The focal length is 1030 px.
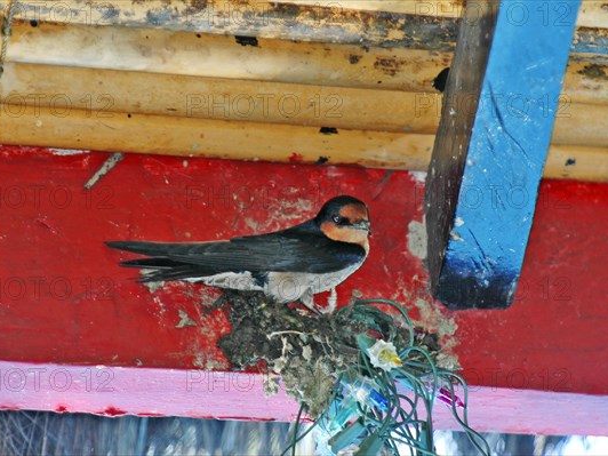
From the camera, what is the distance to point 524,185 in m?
2.51

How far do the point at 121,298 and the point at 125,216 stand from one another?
0.88 ft

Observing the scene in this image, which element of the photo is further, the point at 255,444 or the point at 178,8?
the point at 255,444

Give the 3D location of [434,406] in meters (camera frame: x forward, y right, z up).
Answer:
(2.89, 0.37, -0.50)

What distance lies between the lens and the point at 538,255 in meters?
3.19

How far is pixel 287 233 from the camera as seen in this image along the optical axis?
302 cm

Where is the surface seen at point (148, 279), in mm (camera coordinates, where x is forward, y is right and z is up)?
(2875, -435, -143)

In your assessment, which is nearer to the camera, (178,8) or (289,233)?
(178,8)

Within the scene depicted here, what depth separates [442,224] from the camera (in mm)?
2785

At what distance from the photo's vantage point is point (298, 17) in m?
2.58

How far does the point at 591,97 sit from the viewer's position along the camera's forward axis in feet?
9.72

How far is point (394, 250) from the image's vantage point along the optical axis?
3.13m

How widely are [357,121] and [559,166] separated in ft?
2.14

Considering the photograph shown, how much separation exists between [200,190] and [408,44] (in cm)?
83

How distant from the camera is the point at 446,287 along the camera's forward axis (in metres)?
2.77

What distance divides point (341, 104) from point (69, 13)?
86cm

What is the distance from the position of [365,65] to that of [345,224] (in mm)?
459

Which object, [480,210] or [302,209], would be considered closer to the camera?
[480,210]

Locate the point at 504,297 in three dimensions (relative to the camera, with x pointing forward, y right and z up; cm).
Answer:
(276, 54, -19)

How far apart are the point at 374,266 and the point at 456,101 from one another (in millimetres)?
654

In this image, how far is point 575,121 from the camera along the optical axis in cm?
306
